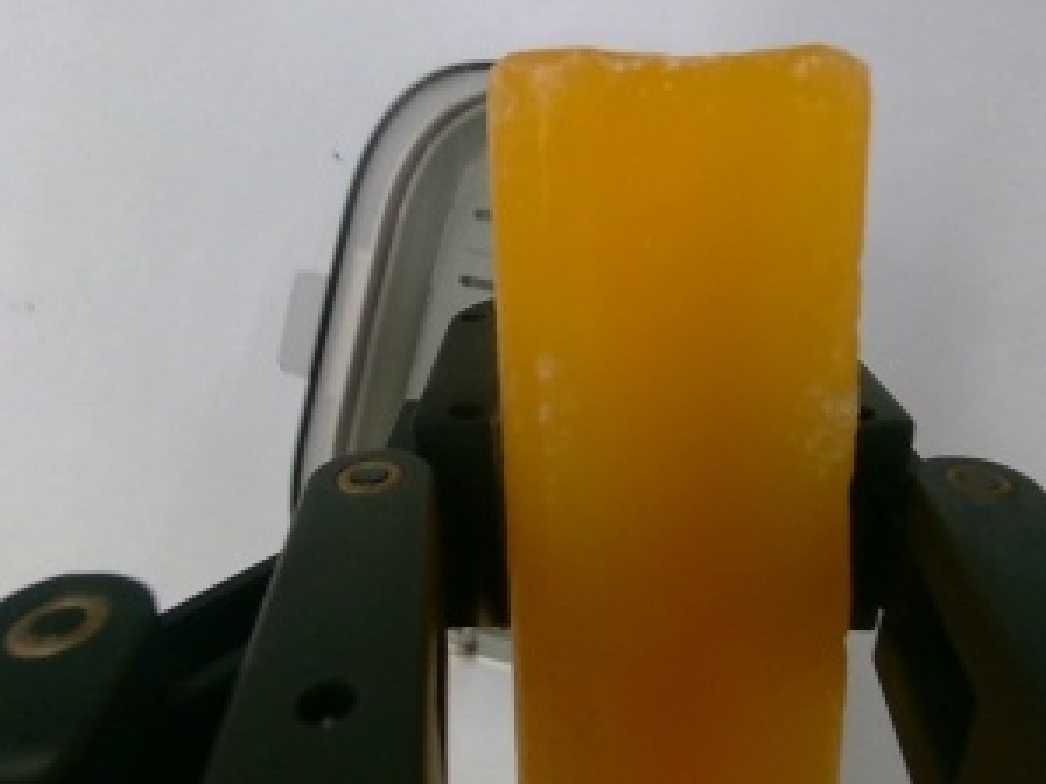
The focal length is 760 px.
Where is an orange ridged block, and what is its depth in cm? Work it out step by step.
Position in the image: (680, 162)
Edges: (505, 423), (855, 423)
Apparent size = 855 - 505 = 350 px
True size ~ 3.4 cm
Distance from the camera = focal length * true size / apparent size = 760 * 3.4 / 350 = 7.4 cm
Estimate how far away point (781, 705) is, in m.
0.08
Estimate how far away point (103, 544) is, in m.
0.22
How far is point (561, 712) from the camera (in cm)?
7.8
